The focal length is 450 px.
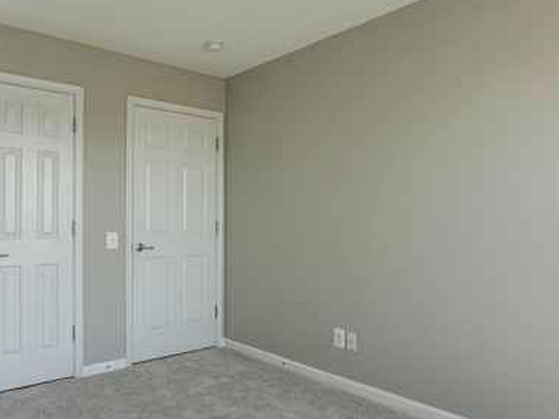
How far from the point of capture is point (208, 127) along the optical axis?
3.99 meters

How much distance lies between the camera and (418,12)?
282cm

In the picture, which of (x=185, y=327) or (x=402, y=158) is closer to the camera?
(x=402, y=158)

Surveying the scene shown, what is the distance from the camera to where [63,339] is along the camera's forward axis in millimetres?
3051

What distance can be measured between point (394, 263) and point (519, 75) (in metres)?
1.20

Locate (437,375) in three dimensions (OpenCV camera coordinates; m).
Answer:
(0.89, 0.95, 2.69)

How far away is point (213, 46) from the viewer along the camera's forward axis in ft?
11.0

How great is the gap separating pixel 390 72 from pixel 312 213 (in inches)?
42.1

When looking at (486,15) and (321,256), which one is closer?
(486,15)

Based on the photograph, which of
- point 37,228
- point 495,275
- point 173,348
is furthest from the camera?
point 173,348

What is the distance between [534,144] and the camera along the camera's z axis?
2383 millimetres

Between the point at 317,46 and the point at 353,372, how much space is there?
2.31 meters

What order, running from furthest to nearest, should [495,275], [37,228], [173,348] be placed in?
[173,348], [37,228], [495,275]

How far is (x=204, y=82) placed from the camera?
13.1 feet

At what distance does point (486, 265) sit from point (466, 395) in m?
0.73

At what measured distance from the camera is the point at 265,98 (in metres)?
3.78

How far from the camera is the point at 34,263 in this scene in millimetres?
2918

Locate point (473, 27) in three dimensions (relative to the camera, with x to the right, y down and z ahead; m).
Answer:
(1.02, -0.97, 2.61)

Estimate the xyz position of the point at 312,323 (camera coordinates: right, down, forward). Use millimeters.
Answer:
(231, 839, 3344)

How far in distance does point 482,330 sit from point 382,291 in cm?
60

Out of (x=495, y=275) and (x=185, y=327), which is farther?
(x=185, y=327)

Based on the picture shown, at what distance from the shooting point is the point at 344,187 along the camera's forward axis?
3.18m

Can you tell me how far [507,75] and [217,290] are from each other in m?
2.71
